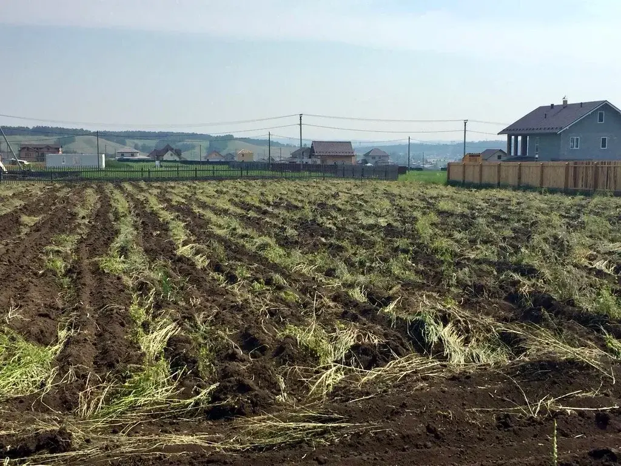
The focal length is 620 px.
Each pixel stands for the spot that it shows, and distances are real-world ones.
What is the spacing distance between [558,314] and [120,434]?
5.78 meters

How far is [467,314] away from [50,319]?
215 inches

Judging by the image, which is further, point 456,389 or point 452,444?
point 456,389

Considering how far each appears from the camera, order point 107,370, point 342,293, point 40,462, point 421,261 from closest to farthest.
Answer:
point 40,462, point 107,370, point 342,293, point 421,261

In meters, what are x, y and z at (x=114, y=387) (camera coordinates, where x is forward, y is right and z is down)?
(6.02, -1.89, 1.49)

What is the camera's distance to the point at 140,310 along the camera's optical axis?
334 inches

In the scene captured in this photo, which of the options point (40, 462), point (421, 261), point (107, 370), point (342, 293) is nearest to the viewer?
point (40, 462)

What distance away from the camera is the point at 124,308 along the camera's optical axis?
8531mm

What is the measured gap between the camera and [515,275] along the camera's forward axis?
10406 mm

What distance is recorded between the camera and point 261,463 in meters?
4.57

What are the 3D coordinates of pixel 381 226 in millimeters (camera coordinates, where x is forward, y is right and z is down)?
(16844, 1924, -188)

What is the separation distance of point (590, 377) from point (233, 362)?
11.9 feet

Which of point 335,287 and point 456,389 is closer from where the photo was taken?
point 456,389

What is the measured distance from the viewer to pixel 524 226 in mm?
16578

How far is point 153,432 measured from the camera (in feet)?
16.9

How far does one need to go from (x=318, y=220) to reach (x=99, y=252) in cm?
718

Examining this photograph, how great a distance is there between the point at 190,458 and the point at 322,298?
478 cm

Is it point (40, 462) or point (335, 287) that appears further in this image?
point (335, 287)

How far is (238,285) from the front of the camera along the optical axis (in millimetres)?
9961

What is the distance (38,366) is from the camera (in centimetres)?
646

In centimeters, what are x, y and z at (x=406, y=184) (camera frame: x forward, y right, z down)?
(3953, 605, -309)

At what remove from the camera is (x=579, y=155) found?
46781 millimetres

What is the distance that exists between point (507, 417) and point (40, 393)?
169 inches
